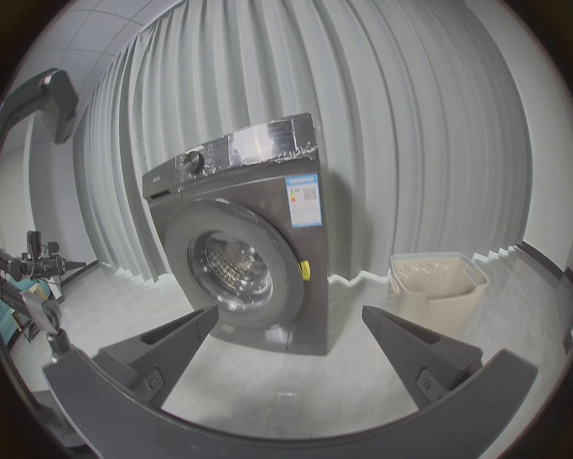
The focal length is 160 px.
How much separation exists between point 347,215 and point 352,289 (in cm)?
47.6

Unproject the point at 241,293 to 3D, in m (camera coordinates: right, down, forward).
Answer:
(-0.168, 0.240, 0.542)

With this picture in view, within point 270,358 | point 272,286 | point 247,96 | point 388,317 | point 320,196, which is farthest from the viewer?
point 247,96

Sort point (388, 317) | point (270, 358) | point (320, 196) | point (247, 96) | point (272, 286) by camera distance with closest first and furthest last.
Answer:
point (388, 317)
point (320, 196)
point (272, 286)
point (270, 358)
point (247, 96)

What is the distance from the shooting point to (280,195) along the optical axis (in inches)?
12.95

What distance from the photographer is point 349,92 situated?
23.63 inches

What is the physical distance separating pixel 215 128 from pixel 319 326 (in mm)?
1126

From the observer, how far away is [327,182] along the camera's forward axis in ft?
2.730

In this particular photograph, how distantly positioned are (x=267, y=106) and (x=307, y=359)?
4.063 feet

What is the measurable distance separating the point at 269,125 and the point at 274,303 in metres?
0.480

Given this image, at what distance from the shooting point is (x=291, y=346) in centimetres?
53.6

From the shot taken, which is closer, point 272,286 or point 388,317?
point 388,317

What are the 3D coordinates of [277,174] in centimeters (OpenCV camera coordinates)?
(-2.0, -11.3, 31.3)

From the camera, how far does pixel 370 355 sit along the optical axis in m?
0.491

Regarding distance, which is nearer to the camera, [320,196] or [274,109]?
[320,196]

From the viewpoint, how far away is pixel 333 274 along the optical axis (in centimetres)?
102.1

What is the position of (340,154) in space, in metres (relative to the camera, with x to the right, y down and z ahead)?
(0.283, -0.393, 0.747)

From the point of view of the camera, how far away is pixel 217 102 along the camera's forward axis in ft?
2.429

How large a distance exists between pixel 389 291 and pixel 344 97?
933mm

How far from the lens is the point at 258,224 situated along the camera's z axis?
1.220ft

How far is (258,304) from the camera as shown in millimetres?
482

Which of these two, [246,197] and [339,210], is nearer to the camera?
[246,197]

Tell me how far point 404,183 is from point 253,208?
0.862 metres
